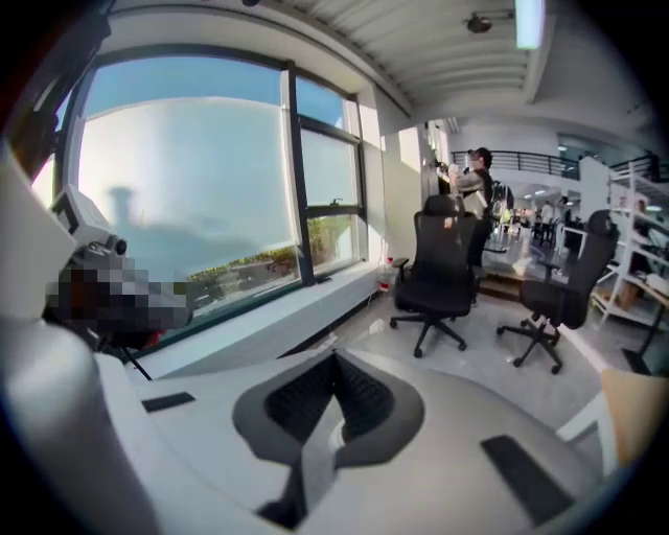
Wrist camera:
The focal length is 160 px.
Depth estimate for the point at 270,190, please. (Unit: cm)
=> about 109.7 centimeters
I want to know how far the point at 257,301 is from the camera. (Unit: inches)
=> about 44.8 inches
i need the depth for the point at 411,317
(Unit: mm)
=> about 1259 millimeters
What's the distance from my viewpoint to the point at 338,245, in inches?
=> about 71.5 inches
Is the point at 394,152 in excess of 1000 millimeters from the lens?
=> yep
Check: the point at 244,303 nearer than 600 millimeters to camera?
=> nope
